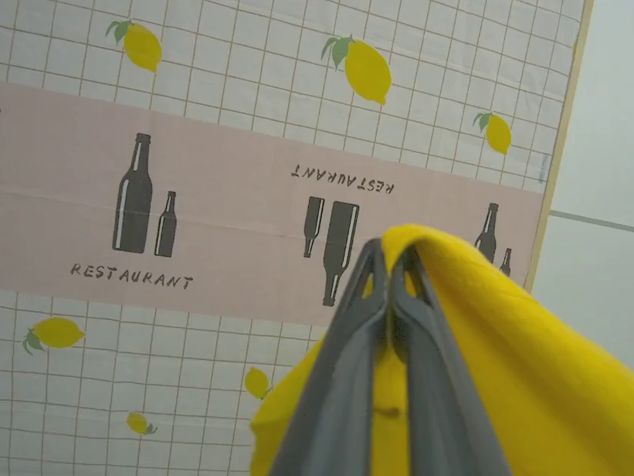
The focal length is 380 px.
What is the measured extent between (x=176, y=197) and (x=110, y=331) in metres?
0.234

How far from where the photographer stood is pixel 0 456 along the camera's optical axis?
653 millimetres

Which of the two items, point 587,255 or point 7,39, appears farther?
point 587,255

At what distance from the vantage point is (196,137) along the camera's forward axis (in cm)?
58.8

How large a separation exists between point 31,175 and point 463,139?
665 mm

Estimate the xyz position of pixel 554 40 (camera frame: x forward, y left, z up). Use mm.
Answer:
(602, -424, 357)

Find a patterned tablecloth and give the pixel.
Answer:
[188, 152]

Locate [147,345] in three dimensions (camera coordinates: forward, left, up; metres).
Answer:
(0.636, 0.264, -0.167)

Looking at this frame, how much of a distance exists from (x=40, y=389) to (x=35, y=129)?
39.5cm

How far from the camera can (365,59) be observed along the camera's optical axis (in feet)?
1.924

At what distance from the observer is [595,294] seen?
88.8 centimetres

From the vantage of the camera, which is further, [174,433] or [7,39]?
[174,433]

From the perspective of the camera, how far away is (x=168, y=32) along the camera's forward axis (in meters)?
0.559

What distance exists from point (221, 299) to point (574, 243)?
83.6 centimetres

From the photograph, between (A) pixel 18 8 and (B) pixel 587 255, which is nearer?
(A) pixel 18 8

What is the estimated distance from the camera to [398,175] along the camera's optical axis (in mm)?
625

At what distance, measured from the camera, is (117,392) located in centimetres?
64.6

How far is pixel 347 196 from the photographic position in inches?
24.52

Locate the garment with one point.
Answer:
(574,415)
